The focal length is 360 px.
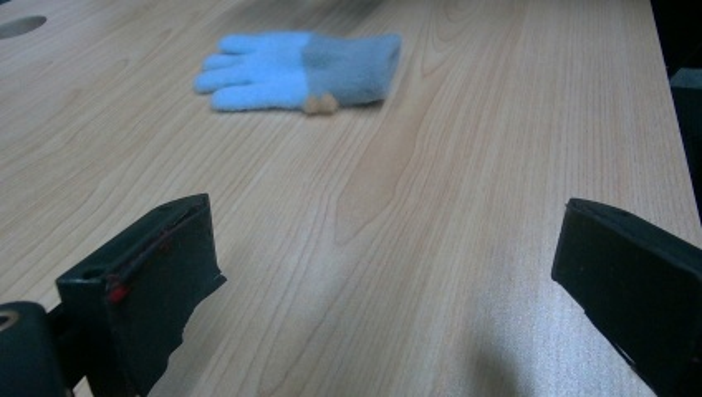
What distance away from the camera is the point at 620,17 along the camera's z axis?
0.804ft

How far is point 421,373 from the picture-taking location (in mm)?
111

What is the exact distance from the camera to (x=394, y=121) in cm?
19.3

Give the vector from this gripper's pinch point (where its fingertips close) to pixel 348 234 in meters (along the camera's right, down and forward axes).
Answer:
(-0.011, 0.007, 0.034)

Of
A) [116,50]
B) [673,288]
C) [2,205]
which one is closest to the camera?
[673,288]

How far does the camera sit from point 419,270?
0.439 ft

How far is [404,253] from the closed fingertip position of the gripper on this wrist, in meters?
0.031

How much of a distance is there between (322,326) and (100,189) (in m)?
0.137

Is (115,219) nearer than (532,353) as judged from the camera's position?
No

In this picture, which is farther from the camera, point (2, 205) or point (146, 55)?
point (146, 55)

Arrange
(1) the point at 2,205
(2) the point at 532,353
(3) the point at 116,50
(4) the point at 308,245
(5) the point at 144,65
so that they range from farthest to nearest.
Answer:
(3) the point at 116,50, (5) the point at 144,65, (1) the point at 2,205, (4) the point at 308,245, (2) the point at 532,353

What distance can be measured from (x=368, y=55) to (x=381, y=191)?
8.8 cm

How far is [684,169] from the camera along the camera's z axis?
0.504ft

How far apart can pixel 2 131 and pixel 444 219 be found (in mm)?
269

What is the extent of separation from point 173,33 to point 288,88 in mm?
161

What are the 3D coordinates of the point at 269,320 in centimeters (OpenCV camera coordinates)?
(-2.9, 4.3, 12.6)

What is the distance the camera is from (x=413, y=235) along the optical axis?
0.144m

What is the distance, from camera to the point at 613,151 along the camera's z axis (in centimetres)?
16.5

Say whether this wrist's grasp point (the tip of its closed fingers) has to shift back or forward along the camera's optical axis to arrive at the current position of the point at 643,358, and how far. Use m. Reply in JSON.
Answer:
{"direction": "back", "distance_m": 0.046}

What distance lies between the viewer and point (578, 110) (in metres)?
0.186

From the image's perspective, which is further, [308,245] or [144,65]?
[144,65]

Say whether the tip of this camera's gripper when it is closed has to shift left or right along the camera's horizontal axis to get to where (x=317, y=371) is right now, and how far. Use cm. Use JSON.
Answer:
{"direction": "left", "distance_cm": 2.0}

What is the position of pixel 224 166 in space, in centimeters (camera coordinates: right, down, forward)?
(-6.4, -1.7, 18.2)

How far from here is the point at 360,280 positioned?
5.24 inches

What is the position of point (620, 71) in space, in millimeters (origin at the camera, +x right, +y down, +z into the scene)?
(154, -73, 204)

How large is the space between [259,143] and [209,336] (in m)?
0.102

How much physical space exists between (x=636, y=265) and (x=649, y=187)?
110 millimetres
